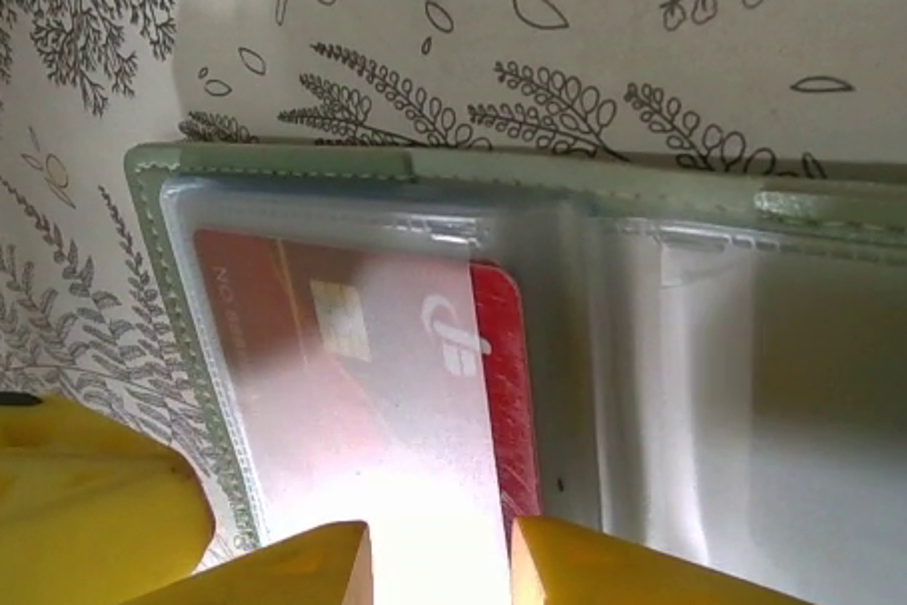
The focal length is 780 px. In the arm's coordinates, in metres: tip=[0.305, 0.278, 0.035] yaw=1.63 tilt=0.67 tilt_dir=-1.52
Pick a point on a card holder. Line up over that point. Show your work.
Card holder: at (588, 170)
Spot straight below the gripper: (488, 510)
Offset right in the image: about 0.006 m
Offset up in the image: about 0.044 m
Image right, in the arm's axes = (cos(yaw), sin(yaw)) = (cos(1.63), sin(1.63)) = (-0.059, 0.998)
Image up, in the arm's axes = (-sin(yaw), cos(yaw)) = (-0.998, -0.059)
Move = offset right * image right + offset up * image up = 0.006 * (-0.059, 0.998) + 0.044 * (-0.998, -0.059) = (-0.044, 0.003) m
New position = tip + move = (0.305, 0.278) + (-0.044, 0.003) = (0.261, 0.281) m
Distance to move = sqrt((-0.044)^2 + 0.003^2) = 0.044 m
Lined up already (within 0.02 m)? 0.044 >= 0.02, so no
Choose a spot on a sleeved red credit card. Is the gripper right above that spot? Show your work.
Sleeved red credit card: at (330, 342)
Spot straight below the gripper: (488, 510)
Offset right in the image: about -0.024 m
Offset up in the image: about 0.016 m
Image right, in the arm's axes = (cos(yaw), sin(yaw)) = (cos(1.63), sin(1.63)) = (-0.059, 0.998)
Image up, in the arm's axes = (-sin(yaw), cos(yaw)) = (-0.998, -0.059)
Move = offset right * image right + offset up * image up = -0.024 * (-0.059, 0.998) + 0.016 * (-0.998, -0.059) = (-0.015, -0.025) m
New position = tip + move = (0.305, 0.278) + (-0.015, -0.025) = (0.290, 0.253) m
Distance to move = sqrt((-0.015)^2 + (-0.025)^2) = 0.029 m
Lined up (within 0.02 m)? 0.029 >= 0.02, so no
